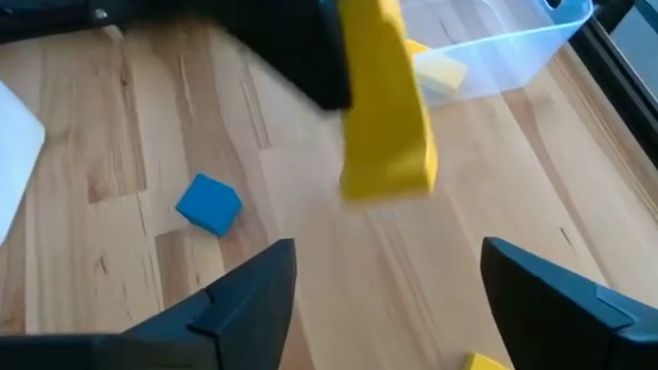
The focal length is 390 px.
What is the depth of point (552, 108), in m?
0.349
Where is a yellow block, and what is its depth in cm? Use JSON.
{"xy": [374, 19], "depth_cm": 12.6}
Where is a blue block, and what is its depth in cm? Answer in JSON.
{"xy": [210, 205], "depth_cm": 26.8}
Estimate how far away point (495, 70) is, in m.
0.322
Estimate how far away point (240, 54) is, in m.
0.354
